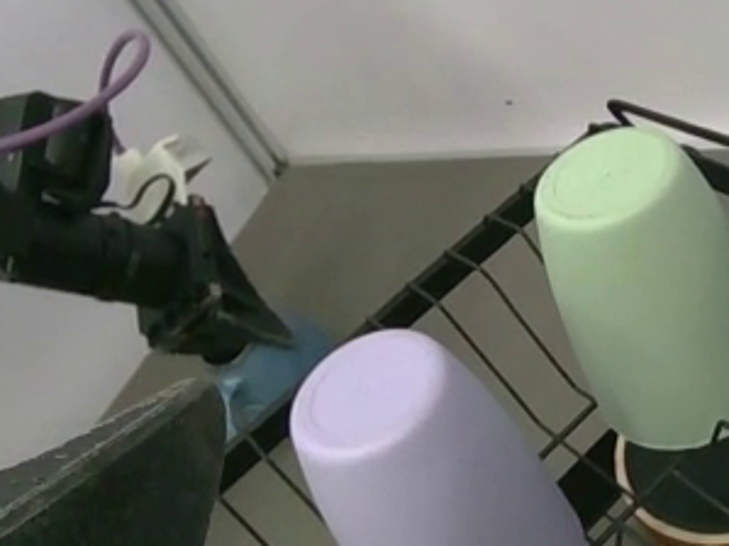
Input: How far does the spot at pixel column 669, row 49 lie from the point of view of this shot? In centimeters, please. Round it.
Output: Approx. 74 cm
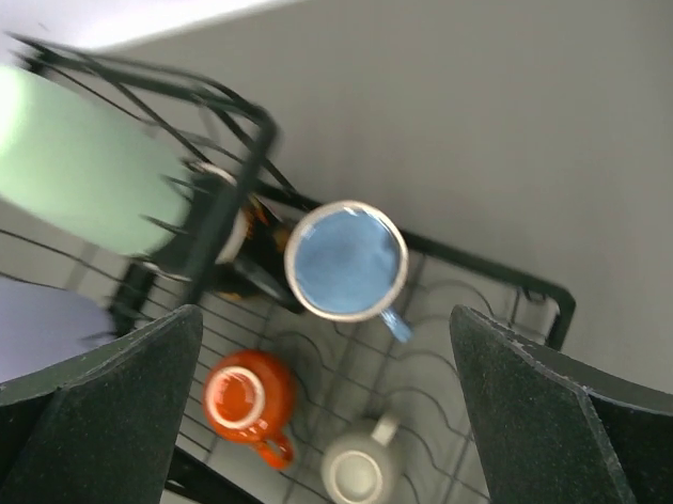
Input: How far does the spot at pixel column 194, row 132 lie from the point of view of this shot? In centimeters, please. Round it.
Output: Approx. 54 cm
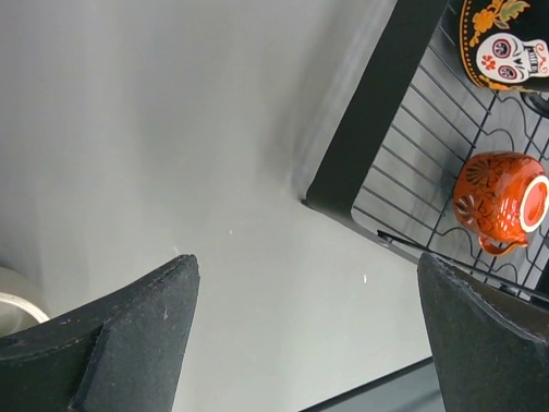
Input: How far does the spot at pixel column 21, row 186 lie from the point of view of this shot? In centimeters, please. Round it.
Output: Approx. 23 cm
